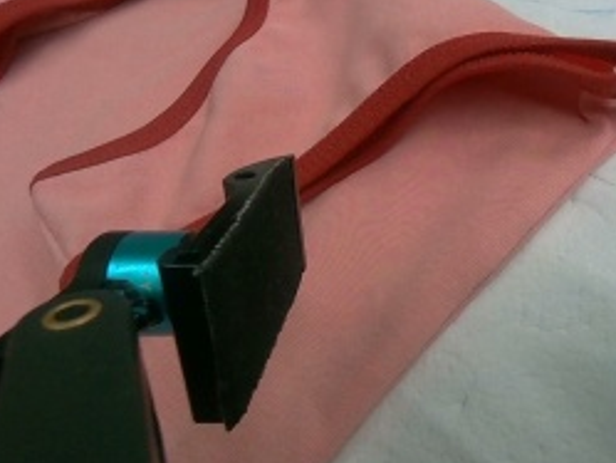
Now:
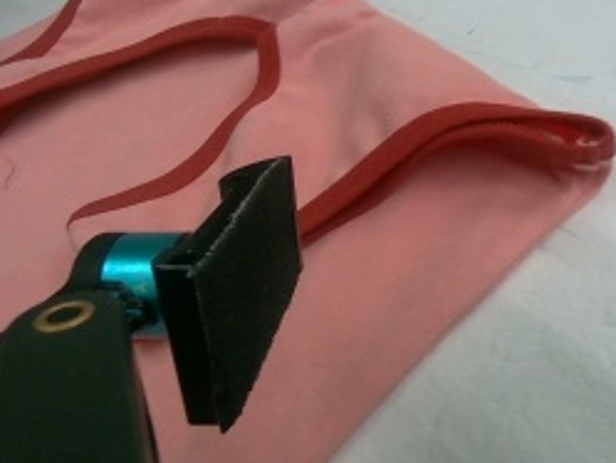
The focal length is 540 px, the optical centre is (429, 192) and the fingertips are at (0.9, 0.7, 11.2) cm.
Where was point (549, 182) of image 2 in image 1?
[577, 124]
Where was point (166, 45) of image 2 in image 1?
out of view
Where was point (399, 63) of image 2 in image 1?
out of view
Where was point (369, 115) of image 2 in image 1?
[371, 52]
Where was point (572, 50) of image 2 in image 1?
out of view
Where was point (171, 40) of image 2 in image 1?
out of view
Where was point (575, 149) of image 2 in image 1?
[611, 79]
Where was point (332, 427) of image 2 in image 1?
[346, 410]
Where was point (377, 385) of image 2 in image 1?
[394, 360]
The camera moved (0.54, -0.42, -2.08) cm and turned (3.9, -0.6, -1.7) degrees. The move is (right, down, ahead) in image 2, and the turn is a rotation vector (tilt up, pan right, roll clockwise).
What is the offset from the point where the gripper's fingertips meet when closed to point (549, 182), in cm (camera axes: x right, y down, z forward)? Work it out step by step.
Match in image 1: (577, 124)
Lens distortion: small
With the camera's turn undone = (577, 124) rotated by (-3.9, 0.6, 1.7) degrees = (584, 165)
Disparity in x = 584 - 549 = 35 px
Pixels from centre = 584 - 429 = 155 px
Depth = (focal length * move right - pixels from centre * move ahead) / disparity = (540 * 0.54 - 155 * (-2.08)) / 35 = (291.6 - (-322.4)) / 35 = 614 / 35 = 17.5 cm
Right of the camera = (x - centre x) * depth / focal length = (549 - 429) * 17.5 / 540 = 3.9 cm
Down from the camera = (y - centre y) * depth / focal length = (182 - 192) * 17.5 / 540 = -0.3 cm
Offset = (right, down, depth) - fingertips = (3.9, -0.3, 17.5) - (0.9, 0.7, 11.2) = (3.0, -1.0, 6.3) cm
Would the fingertips close on that exact spot? no
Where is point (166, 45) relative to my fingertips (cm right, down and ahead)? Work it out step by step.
Match in image 1: out of view, so can't triangulate
Depth by eye ~ 25.5 cm
Right of the camera = (x - centre x) * depth / focal length = (166 - 429) * 25.5 / 540 = -12.4 cm
Down from the camera = (y - centre y) * depth / focal length = (45 - 192) * 25.5 / 540 = -6.9 cm
Offset = (right, down, depth) - fingertips = (-12.4, -6.9, 25.5) - (0.9, 0.7, 11.2) = (-13.3, -7.6, 14.3) cm
Would the fingertips close on that exact spot? no
